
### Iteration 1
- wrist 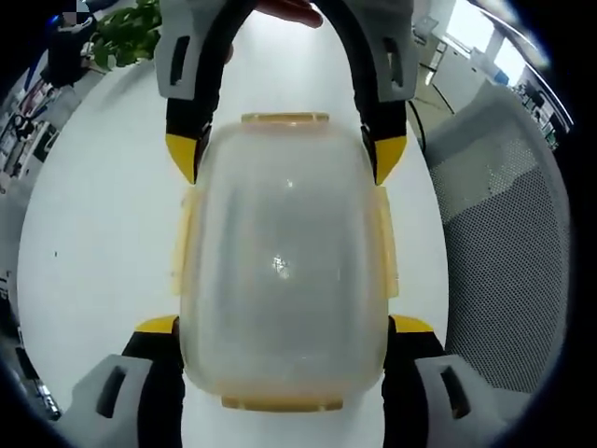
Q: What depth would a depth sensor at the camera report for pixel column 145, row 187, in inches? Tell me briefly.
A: 7.3 in.
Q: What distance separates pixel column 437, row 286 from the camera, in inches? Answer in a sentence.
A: The depth is 6.0 in.
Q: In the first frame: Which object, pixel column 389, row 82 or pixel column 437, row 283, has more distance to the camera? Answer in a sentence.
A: It would be pixel column 437, row 283.

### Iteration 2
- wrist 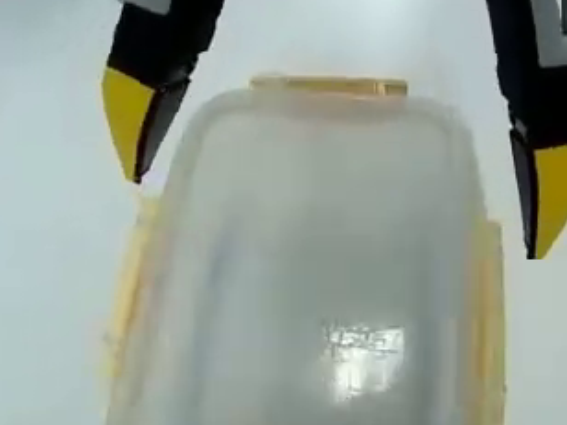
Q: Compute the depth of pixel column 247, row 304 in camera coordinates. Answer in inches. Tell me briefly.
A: 7.1 in, roughly.
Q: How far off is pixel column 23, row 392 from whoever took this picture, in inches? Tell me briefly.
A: Roughly 6.8 in.
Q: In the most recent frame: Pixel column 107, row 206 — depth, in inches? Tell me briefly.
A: 8.9 in.
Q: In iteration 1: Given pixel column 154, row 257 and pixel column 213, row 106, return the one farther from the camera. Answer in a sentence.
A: That's pixel column 154, row 257.
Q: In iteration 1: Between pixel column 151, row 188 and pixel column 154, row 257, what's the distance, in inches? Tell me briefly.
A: Approximately 3.3 in.
